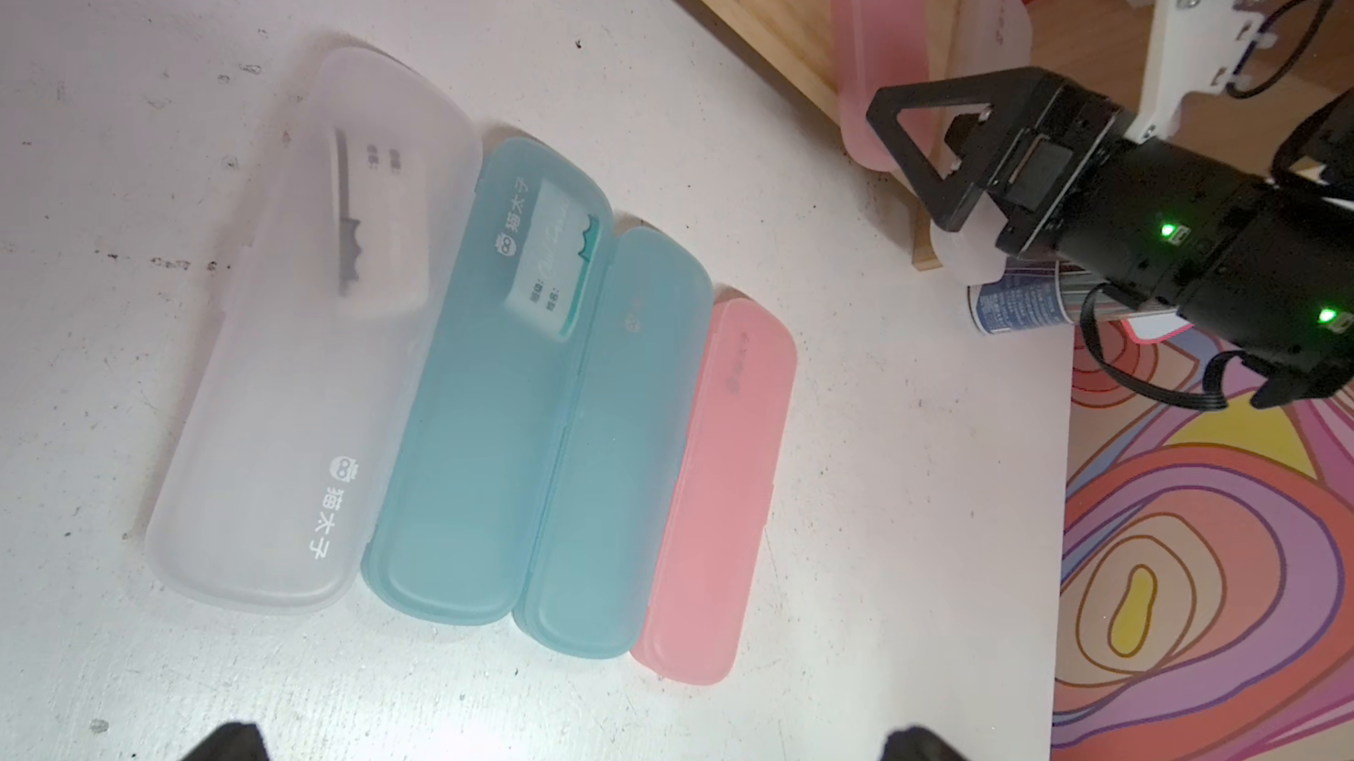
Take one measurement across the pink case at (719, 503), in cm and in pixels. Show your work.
Actual span ≈ 22.1 cm
Edge pixels: (678, 679), (765, 311)
Span in the image = √((765 − 678)² + (679 − 311)²) = 378 px
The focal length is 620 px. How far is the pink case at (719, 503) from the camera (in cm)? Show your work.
Depth = focal length × actual span / span in the image = 620 × 22.1 / 378 = 36.2 cm
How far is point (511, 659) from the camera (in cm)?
30.6
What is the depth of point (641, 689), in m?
0.351
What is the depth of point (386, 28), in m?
0.280
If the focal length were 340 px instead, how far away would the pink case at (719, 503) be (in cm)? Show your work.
Depth = focal length × actual span / span in the image = 340 × 22.1 / 378 = 19.9 cm
